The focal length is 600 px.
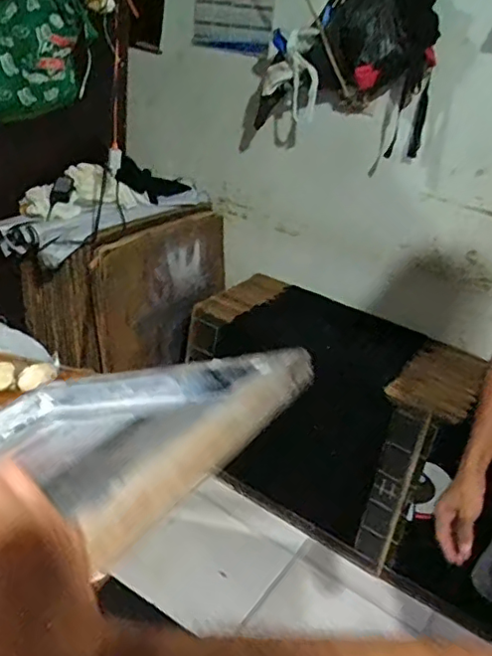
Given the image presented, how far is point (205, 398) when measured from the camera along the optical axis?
72.7 centimetres

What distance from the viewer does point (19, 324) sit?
6.449ft

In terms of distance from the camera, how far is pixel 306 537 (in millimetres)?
1918

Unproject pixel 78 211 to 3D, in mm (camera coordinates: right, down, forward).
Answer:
(-517, -359, 1812)

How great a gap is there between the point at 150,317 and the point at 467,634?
1.327m

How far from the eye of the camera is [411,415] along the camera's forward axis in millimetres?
1591

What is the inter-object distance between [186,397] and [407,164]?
1.279 metres

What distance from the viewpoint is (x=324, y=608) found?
1702 millimetres

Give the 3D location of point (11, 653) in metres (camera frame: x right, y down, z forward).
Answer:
(-0.121, 0.167, 0.315)

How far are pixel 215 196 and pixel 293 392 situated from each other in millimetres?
1677

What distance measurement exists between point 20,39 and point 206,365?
1053 millimetres

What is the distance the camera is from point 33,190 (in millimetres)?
1739

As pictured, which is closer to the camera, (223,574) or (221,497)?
(223,574)

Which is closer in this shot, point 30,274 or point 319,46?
point 319,46

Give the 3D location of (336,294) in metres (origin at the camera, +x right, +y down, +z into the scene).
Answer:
(0.318, -0.118, 2.094)

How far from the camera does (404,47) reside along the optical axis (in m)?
1.536

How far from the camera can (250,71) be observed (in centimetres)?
188.2

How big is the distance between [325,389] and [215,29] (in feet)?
4.013

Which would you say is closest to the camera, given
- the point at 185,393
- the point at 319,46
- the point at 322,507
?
the point at 185,393

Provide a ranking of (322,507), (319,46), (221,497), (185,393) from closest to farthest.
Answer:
(185,393), (319,46), (322,507), (221,497)

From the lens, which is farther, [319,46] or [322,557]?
[322,557]

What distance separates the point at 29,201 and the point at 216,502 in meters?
1.123

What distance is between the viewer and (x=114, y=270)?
1832mm
